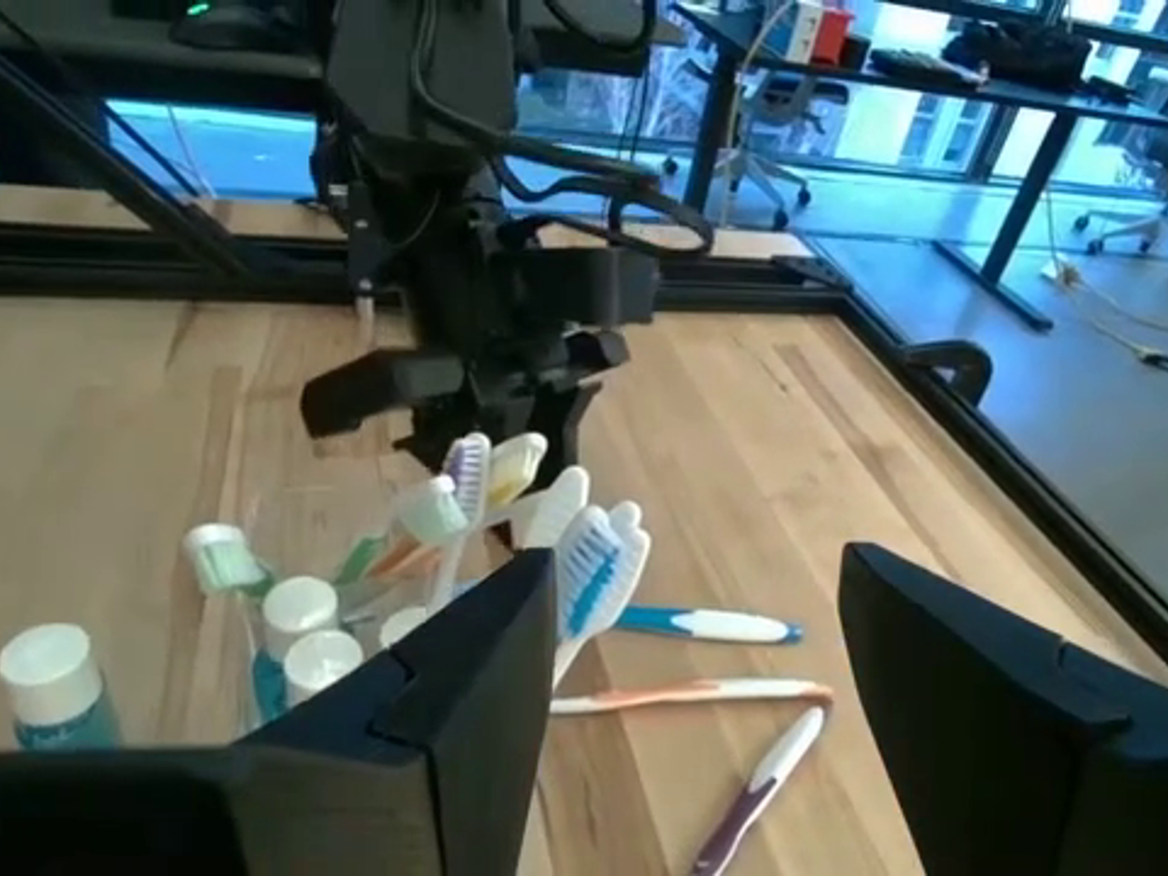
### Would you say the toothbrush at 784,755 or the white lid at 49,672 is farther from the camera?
toothbrush

